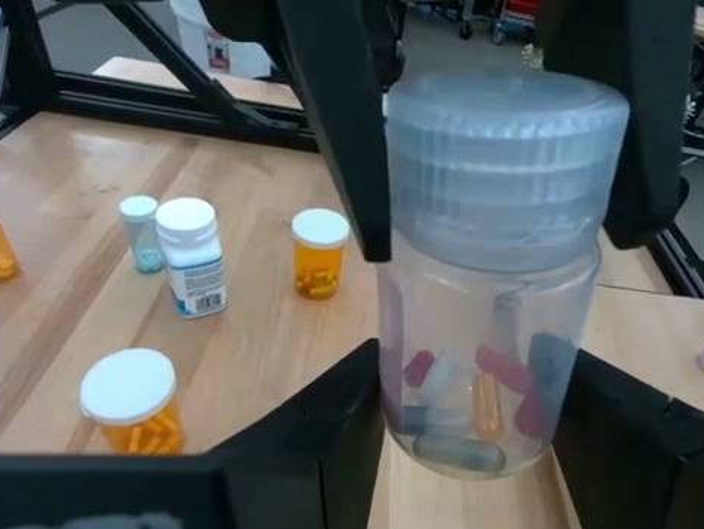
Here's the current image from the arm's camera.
> Tell me whether the jaws would still fall short of the orange pill bottle at pixel (128, 391) once pushed 68 millimetres along their axis. Return a boolean.
true
> the move, not forward, that aims the claw at the orange pill bottle at pixel (128, 391)? Roughly is fine. Write numbers in words.
one hundred sixty-two millimetres to the left, then ninety-three millimetres down
